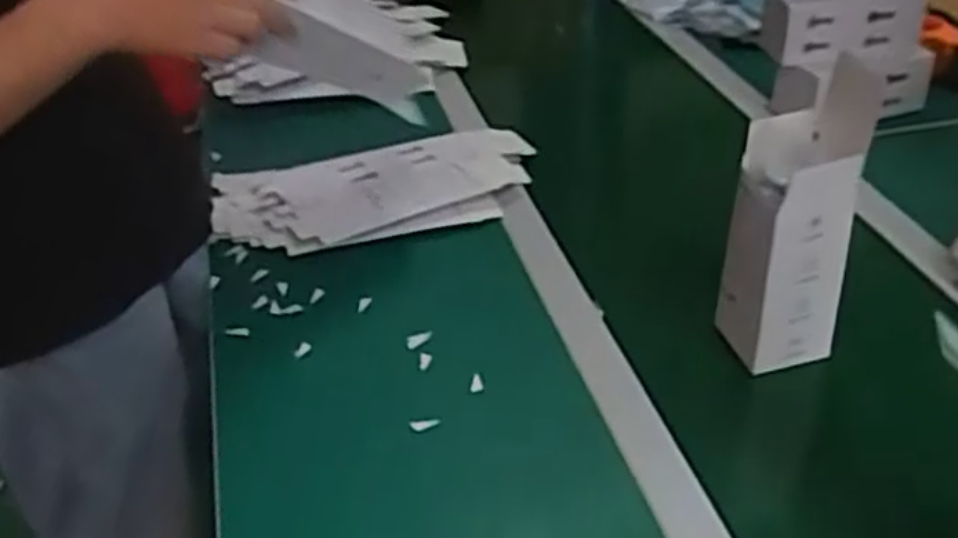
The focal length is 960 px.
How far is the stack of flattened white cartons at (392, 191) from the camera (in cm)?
101.0
